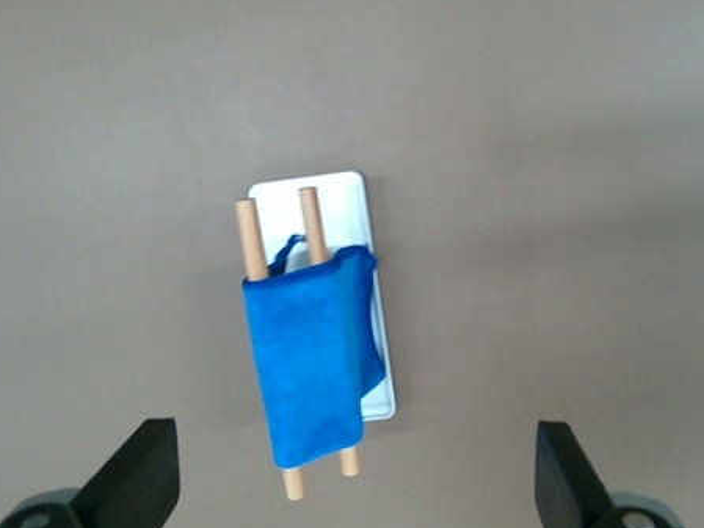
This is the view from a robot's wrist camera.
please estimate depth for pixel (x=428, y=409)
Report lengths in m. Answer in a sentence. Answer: Along the camera's viewing axis, pixel (x=428, y=409) is 0.599 meters out.
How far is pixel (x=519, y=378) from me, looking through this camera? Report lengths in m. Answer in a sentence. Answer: Pixel (x=519, y=378) is at a depth of 0.579 meters.
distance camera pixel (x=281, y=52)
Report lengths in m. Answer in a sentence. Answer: From the lens, pixel (x=281, y=52) is about 0.546 meters away.
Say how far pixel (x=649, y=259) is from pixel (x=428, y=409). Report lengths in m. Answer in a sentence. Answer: The 3D distance between pixel (x=649, y=259) and pixel (x=428, y=409) comes to 0.253 meters.
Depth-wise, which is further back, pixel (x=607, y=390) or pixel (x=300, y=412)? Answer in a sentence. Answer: Of pixel (x=607, y=390) and pixel (x=300, y=412), the more distant from the viewpoint is pixel (x=607, y=390).
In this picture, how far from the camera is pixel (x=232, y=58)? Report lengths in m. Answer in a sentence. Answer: The range from the camera to pixel (x=232, y=58) is 0.553 meters.
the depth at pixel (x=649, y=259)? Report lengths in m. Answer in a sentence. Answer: Looking through the camera, pixel (x=649, y=259) is about 0.540 meters away.
